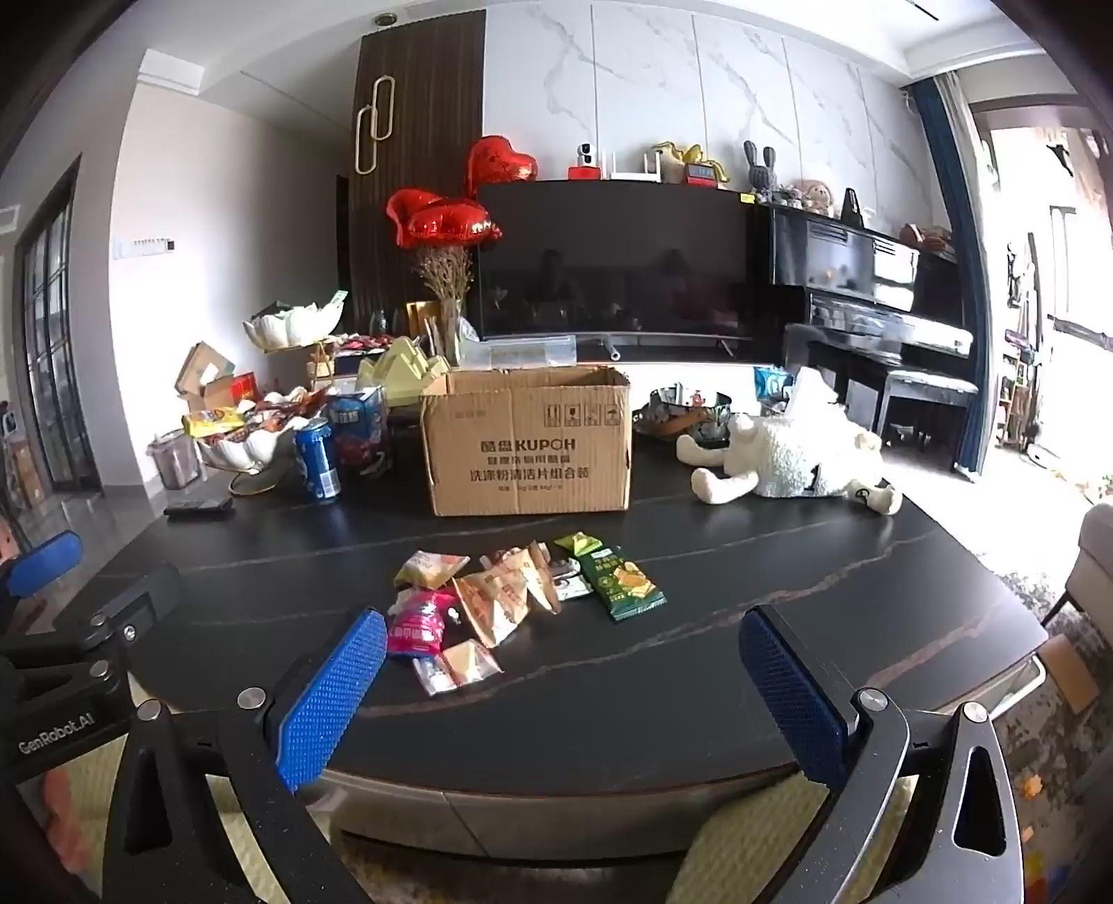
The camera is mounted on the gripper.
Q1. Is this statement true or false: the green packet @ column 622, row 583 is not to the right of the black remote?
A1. False

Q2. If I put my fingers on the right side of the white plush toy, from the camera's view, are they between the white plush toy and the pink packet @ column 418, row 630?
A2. No

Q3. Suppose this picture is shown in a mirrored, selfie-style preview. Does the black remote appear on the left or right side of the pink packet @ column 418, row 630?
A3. Right

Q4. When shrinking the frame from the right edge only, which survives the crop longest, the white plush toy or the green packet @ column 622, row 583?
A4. The green packet

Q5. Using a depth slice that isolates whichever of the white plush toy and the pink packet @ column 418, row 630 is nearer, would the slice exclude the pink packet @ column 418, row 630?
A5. No

